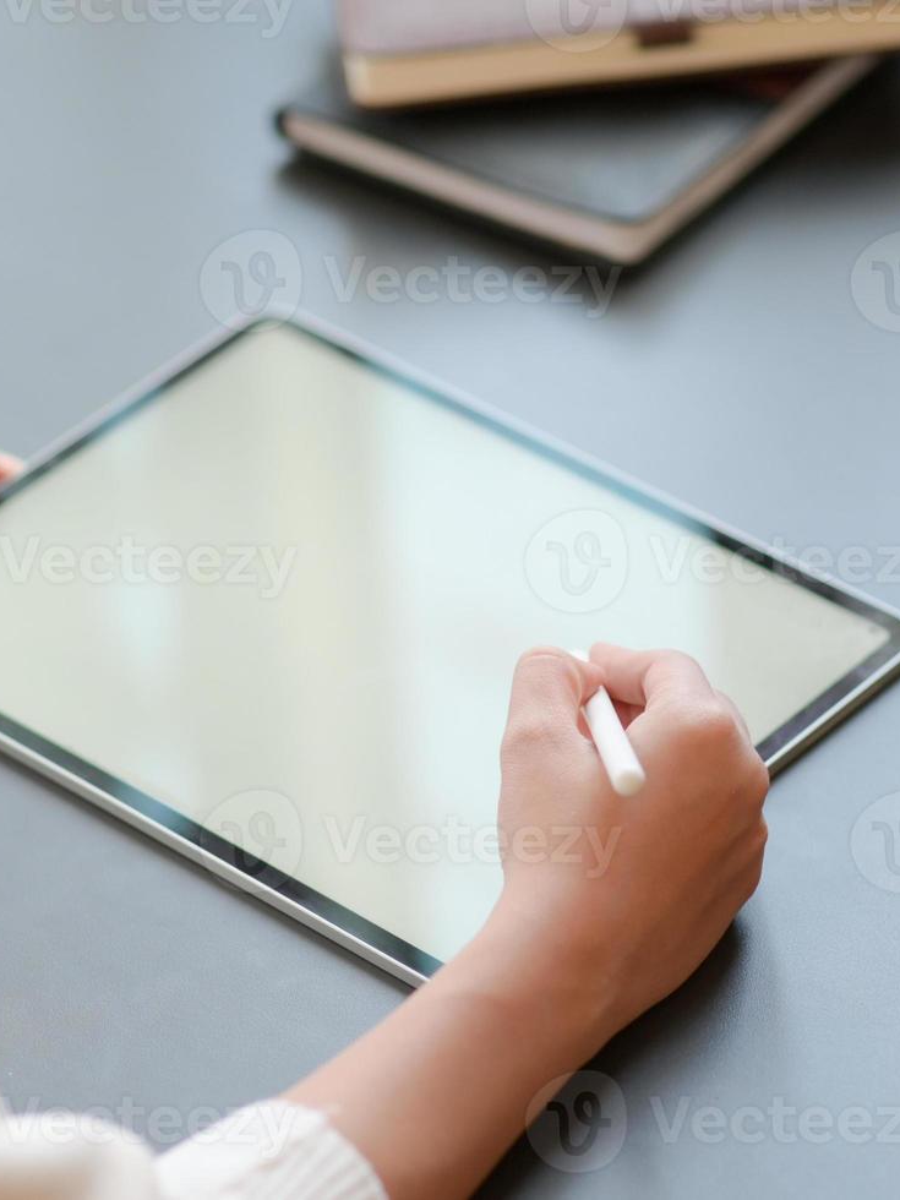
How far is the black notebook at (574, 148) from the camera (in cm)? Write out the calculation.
Edges: (275, 110), (835, 103)
Physical size ≈ 35.6 cm
Size in pixels = √((835 − 275)² + (110 − 103)²) = 560 px
Focal length ≈ 2010 px
Depth = focal length × physical size / size in pixels = 2010 × 35.6 / 560 = 127.8 cm
